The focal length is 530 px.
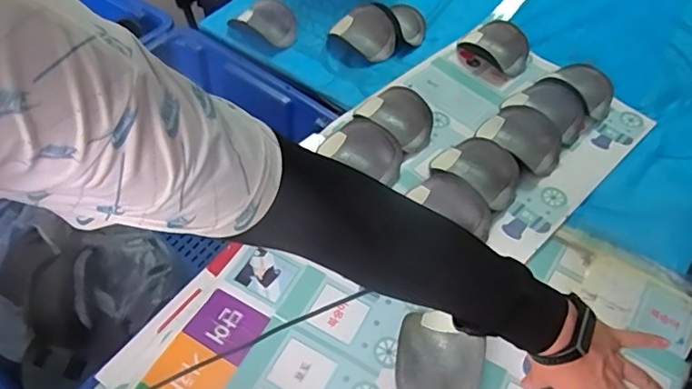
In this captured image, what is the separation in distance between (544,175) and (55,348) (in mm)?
795

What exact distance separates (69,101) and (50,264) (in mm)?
669

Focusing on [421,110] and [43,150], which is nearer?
[43,150]

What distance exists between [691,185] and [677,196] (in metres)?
0.05

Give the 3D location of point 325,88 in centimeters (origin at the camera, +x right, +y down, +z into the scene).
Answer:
(-3.8, -19.7, 98.6)

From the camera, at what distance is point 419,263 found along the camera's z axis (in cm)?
45.4

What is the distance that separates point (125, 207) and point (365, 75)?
754 mm

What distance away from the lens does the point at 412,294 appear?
18.13 inches

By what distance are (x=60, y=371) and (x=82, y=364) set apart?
29 mm

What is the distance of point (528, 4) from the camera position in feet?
4.08

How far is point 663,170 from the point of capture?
0.91 metres

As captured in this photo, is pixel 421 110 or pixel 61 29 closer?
pixel 61 29

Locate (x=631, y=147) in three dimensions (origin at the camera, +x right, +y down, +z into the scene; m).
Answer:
(0.502, -0.082, 0.929)

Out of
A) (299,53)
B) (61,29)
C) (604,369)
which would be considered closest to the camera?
(61,29)

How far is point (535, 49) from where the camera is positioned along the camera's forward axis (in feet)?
3.55

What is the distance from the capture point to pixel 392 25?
104.5cm

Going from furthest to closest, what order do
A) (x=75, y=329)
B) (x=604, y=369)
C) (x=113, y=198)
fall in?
(x=75, y=329)
(x=604, y=369)
(x=113, y=198)

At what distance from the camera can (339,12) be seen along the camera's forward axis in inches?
45.45

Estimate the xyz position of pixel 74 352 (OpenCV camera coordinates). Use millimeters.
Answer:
(-395, 230, 771)

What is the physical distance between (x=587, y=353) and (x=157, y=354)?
19.34 inches

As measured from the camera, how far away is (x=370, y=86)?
3.221 feet

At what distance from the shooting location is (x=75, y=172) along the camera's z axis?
27.9 centimetres

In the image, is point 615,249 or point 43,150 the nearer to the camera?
point 43,150
